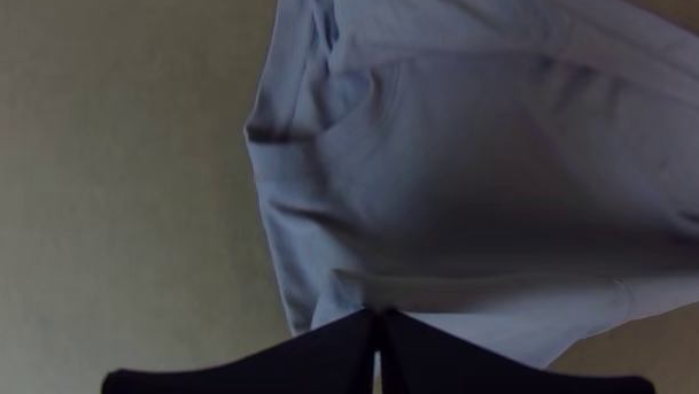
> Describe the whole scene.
A bluish-grey piece of fabric, which looks like a garment, lies bunched up on a plain brownish-green surface. The dark fingers of a gripper reach in from the bottom of the view and meet near the middle. The lighting is dim, and the left side of the surface is empty.
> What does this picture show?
A dim, slightly blurry view of a crumpled bluish-grey piece of fabric on a plain surface, with the dark jaws of a gripper at the bottom edge.
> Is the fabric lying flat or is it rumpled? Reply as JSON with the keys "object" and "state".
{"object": "fabric", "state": "rumpled"}
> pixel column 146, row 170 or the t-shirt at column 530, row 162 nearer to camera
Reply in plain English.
Closer: pixel column 146, row 170
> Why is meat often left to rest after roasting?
Resting lets the juices settle back into the meat, so less runs out when it is carved.
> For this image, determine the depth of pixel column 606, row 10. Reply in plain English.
Estimated at 0.298 m.
